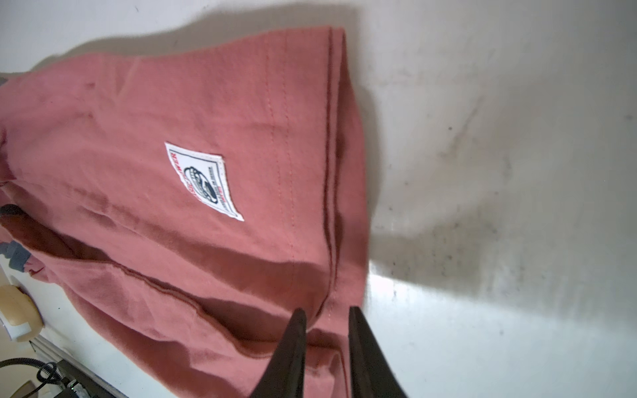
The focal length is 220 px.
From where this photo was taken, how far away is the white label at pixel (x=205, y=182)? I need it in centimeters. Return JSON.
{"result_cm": 11.8}
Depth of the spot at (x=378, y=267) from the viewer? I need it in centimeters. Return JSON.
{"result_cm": 10.8}
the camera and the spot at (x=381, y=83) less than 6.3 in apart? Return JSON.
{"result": true}
